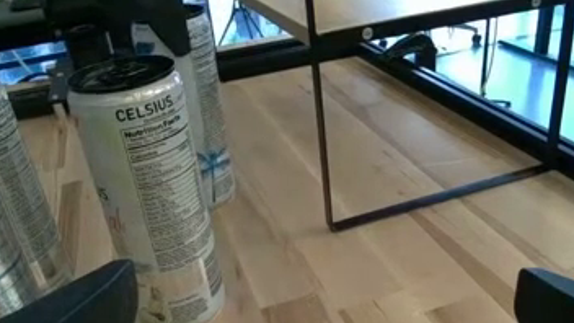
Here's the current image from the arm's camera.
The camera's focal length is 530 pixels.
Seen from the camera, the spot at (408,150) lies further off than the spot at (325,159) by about 5.1 inches.
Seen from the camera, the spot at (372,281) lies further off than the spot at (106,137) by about 3.5 inches.
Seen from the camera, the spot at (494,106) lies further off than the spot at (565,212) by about 5.6 inches.
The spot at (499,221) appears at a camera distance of 15.2 inches.
